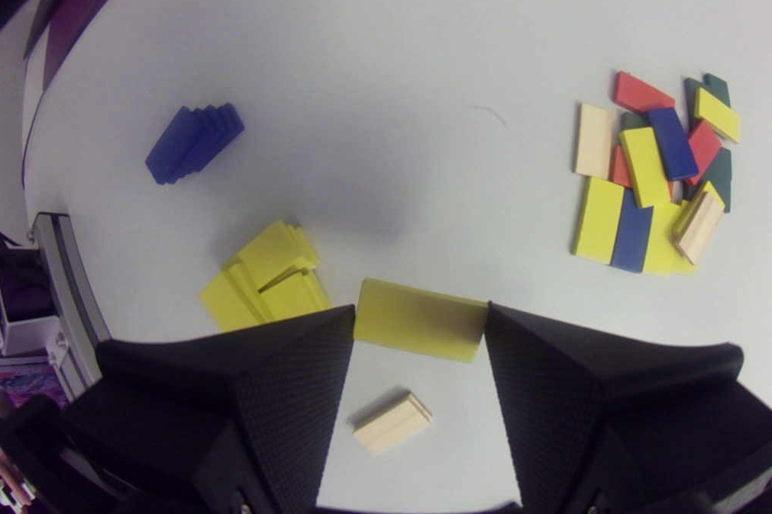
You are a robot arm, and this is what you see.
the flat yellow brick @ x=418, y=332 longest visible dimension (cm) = 5
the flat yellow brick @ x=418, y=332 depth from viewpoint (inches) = 5
